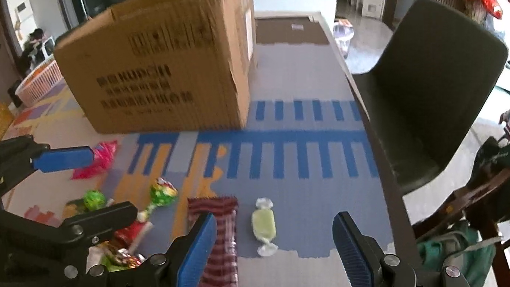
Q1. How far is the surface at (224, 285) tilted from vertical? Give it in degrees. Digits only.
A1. 82

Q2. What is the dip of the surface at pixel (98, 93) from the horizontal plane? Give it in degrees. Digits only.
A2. 88

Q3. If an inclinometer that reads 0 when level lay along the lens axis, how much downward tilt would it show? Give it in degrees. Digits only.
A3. 48

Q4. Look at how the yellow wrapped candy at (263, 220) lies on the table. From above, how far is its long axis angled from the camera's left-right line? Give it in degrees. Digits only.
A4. 86

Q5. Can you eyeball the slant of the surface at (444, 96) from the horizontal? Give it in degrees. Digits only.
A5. 76

